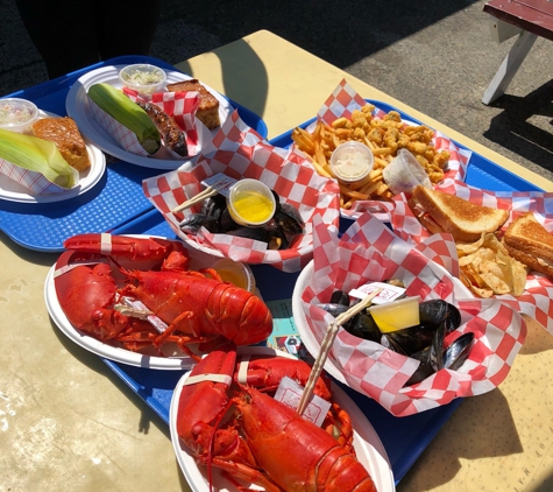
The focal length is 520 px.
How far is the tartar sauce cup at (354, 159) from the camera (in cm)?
76.0
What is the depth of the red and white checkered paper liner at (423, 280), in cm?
51.8
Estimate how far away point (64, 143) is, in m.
0.72
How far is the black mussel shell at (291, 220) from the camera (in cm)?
65.6
